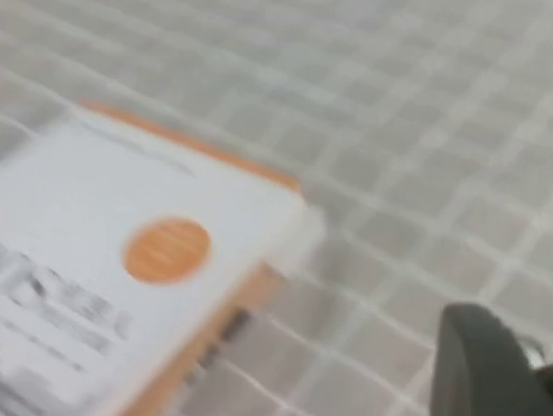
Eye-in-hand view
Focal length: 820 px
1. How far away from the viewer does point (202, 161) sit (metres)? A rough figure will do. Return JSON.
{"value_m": 0.51}
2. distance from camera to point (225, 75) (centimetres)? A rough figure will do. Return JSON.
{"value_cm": 64}
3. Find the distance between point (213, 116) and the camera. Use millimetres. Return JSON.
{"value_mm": 610}
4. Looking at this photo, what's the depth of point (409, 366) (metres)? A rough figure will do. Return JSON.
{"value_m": 0.44}
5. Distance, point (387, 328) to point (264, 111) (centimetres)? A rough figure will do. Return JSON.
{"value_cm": 22}
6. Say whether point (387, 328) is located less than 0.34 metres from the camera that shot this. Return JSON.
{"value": false}
